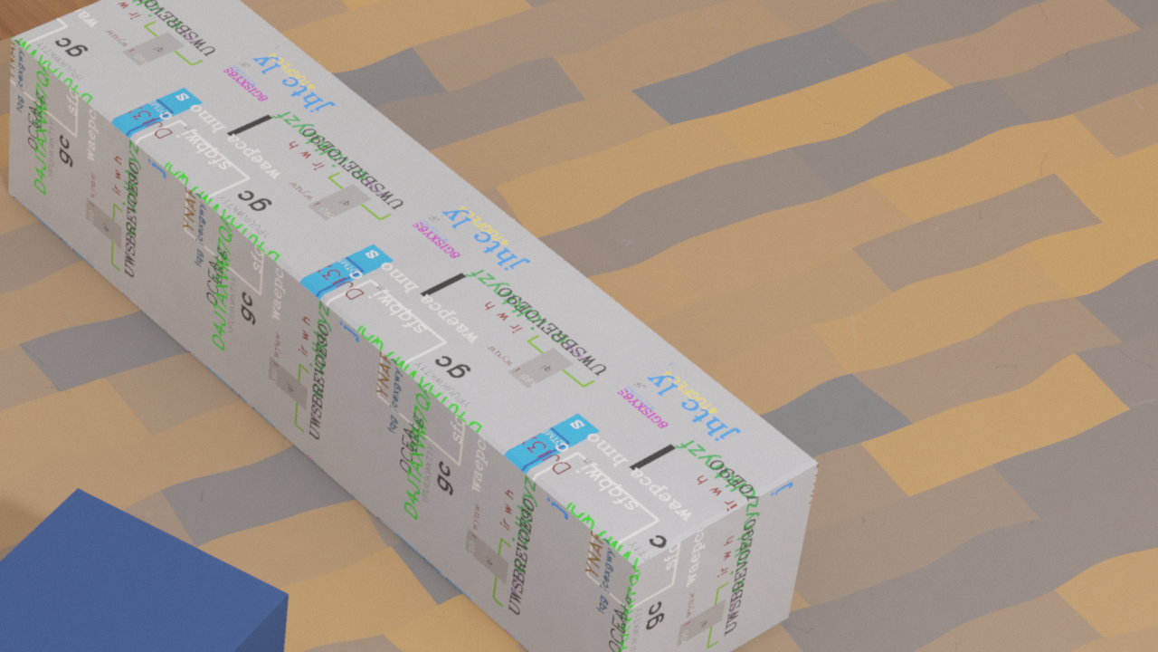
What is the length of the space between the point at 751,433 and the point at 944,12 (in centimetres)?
19.9

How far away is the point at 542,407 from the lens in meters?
0.713

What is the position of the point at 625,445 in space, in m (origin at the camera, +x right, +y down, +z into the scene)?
(0.008, 0.021, 0.708)

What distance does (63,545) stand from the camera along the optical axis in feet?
2.201

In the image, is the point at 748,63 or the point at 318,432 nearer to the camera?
the point at 318,432

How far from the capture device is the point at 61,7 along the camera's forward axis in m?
1.829

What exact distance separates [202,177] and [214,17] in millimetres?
50

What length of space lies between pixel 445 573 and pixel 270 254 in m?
0.067

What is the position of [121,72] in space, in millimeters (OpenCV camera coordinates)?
(-88, -49, 773)

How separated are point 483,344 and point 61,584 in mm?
99

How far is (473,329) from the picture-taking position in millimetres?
727

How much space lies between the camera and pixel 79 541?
67.2cm

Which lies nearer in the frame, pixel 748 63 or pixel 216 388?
pixel 216 388

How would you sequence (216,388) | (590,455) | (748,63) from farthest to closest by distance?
(748,63), (216,388), (590,455)

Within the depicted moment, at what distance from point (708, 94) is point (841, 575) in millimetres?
144

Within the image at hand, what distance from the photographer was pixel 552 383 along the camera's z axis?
71.8 centimetres

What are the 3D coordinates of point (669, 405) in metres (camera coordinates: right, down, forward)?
(0.016, 0.014, 0.717)

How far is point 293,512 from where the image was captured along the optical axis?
0.744 metres

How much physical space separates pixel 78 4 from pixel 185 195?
1.083 metres

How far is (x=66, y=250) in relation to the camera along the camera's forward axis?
2.603ft

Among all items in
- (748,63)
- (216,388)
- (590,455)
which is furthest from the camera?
(748,63)

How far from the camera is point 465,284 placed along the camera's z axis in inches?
28.98
